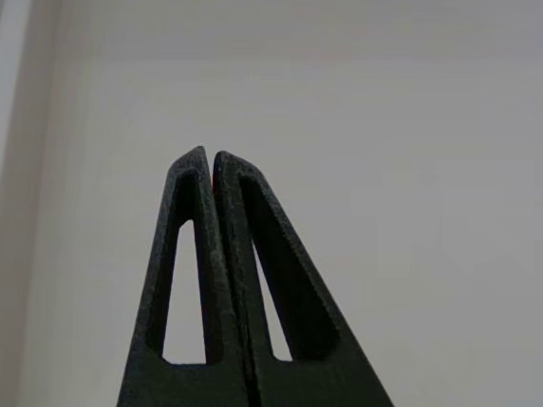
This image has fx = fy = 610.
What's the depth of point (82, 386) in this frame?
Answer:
approx. 24.9 centimetres
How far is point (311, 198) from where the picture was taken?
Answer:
approx. 32.6 centimetres
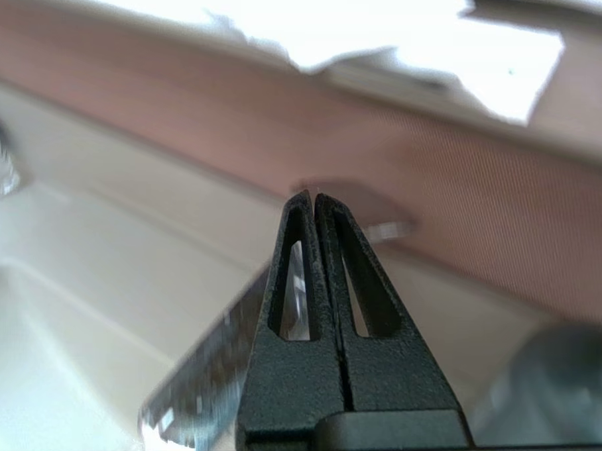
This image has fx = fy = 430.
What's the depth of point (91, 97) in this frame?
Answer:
approx. 40.7 centimetres
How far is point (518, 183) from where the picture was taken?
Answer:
approx. 23.5 centimetres
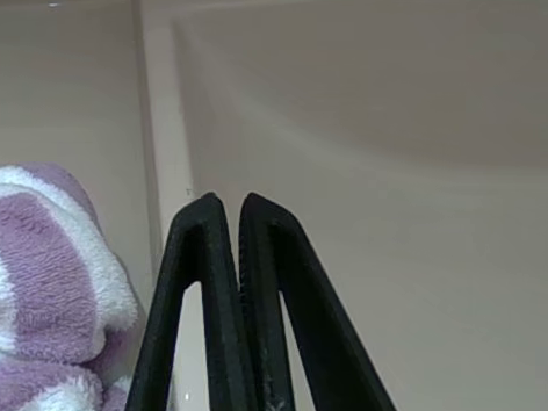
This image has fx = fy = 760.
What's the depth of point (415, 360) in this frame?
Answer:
approx. 38.5 centimetres
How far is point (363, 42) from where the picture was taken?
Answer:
approx. 47.5 centimetres
